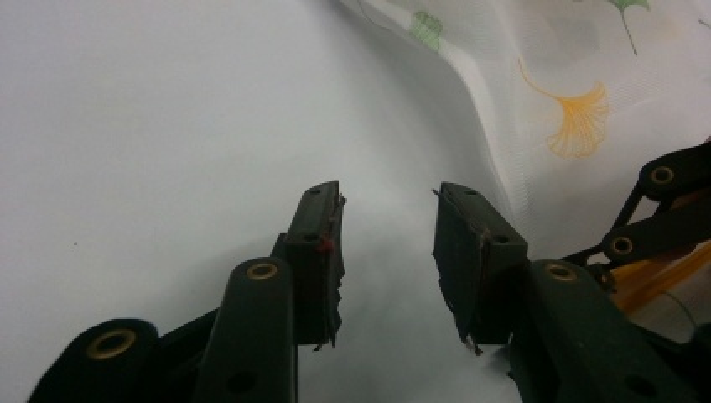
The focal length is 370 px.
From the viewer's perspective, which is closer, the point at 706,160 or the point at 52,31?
the point at 706,160

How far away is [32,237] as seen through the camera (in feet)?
0.453

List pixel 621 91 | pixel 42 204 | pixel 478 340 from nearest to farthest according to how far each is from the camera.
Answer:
pixel 478 340
pixel 42 204
pixel 621 91

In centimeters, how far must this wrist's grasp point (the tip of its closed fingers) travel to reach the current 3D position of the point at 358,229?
4.8

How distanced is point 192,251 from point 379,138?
10.2cm

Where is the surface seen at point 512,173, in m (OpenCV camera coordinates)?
(0.077, -0.014, 0.179)

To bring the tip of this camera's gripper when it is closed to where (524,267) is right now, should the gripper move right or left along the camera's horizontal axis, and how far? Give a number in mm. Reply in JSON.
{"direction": "right", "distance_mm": 24}

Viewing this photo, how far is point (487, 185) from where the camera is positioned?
7.04 inches

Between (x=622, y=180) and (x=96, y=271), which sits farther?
(x=622, y=180)

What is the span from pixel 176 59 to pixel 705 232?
240mm

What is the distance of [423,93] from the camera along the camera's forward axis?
20.8 cm

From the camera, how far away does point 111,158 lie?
0.161 metres

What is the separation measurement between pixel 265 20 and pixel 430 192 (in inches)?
5.89

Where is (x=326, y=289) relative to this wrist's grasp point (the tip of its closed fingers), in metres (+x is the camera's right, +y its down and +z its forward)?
(-0.016, 0.017, -0.032)

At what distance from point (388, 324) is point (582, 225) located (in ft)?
0.348

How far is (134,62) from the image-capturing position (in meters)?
0.192

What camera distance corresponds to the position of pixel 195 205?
6.06 inches

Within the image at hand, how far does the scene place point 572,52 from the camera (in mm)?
225

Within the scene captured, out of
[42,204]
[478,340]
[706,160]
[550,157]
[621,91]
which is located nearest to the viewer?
[478,340]

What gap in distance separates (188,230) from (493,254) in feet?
0.400

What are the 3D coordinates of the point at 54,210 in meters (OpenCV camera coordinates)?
(-0.121, 0.004, 0.145)

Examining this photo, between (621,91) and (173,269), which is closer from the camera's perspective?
(173,269)

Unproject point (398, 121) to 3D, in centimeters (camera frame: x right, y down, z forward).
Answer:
(2.3, -4.3, 19.4)

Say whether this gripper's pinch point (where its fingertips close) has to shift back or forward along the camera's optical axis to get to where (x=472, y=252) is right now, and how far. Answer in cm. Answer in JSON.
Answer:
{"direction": "back", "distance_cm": 3.5}

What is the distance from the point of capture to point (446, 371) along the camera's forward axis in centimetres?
13.2

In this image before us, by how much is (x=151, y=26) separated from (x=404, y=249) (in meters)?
0.193

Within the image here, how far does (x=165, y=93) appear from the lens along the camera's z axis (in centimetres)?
18.4
